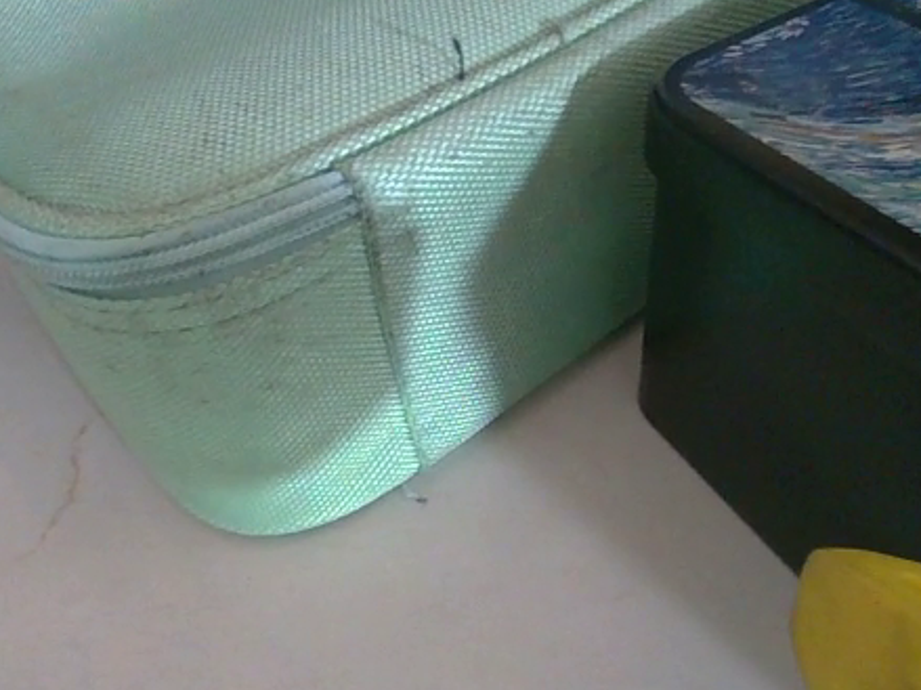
Operator: Starting from the current fingertip position, how should the arm move in the gripper frame to reach the green case at pixel [322, 103]?
Robot: 0.9 centimetres to the left, 3.9 centimetres up, 7.6 centimetres forward
